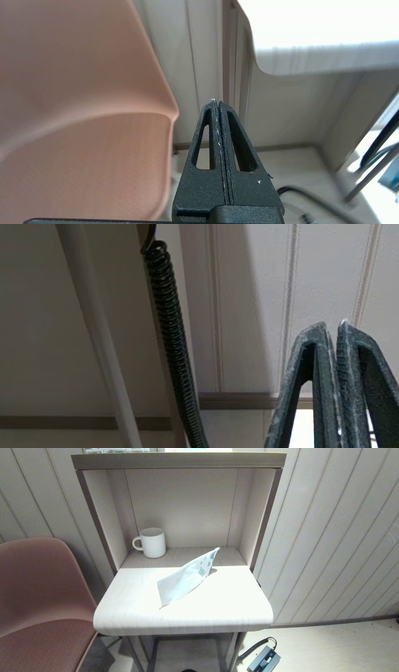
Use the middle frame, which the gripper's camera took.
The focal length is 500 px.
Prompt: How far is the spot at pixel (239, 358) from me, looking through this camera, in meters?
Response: 0.970 meters

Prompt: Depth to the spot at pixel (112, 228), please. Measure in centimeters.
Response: 72.6 centimeters

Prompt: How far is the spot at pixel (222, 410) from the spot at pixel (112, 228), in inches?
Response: 19.2 inches

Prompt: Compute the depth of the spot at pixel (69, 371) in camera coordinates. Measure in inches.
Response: 38.4 inches

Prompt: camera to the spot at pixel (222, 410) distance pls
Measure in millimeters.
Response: 1066 millimeters

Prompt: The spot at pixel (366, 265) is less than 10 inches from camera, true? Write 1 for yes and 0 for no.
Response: 0

